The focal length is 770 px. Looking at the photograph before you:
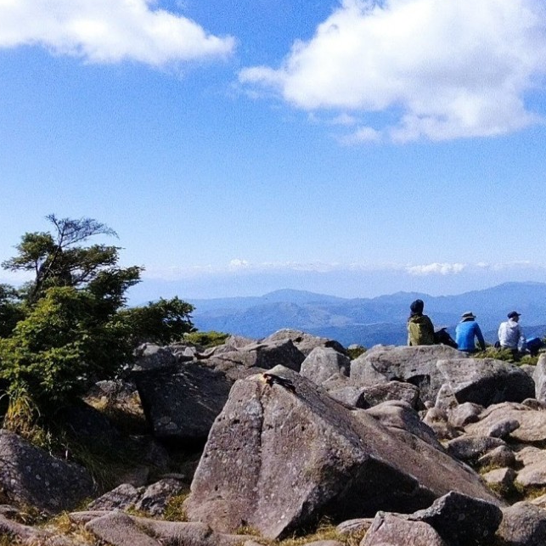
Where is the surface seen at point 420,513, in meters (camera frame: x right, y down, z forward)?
(1.48, 2.42, 7.87)

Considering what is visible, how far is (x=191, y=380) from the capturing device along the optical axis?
1217cm

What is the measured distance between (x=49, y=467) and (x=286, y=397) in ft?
10.5

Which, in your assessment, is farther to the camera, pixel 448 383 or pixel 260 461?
pixel 448 383

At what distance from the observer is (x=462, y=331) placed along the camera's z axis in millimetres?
23857

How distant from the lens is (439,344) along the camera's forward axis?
20241 mm

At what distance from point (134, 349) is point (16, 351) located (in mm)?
2511

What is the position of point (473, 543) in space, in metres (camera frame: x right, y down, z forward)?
(2.03, 2.75, 7.96)

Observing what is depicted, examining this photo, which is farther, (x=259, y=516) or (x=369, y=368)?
(x=369, y=368)

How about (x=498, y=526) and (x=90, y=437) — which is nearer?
(x=498, y=526)

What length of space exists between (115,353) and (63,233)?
640 centimetres

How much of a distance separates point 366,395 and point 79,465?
567 centimetres

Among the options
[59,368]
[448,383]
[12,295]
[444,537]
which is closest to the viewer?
[444,537]

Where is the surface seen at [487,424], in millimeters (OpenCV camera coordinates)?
(3645, 2574, 13323)

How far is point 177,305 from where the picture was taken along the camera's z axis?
13735 mm

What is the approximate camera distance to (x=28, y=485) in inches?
373

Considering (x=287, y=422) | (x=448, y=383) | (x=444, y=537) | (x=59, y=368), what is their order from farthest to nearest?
(x=448, y=383), (x=59, y=368), (x=287, y=422), (x=444, y=537)

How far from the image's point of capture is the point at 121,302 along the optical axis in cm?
1369

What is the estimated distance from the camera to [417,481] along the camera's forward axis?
8.98 m

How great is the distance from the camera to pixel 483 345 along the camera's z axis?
964 inches

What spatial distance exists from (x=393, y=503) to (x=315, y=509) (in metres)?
0.98

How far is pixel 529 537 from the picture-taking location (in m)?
8.36

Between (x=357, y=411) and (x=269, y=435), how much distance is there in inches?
74.7
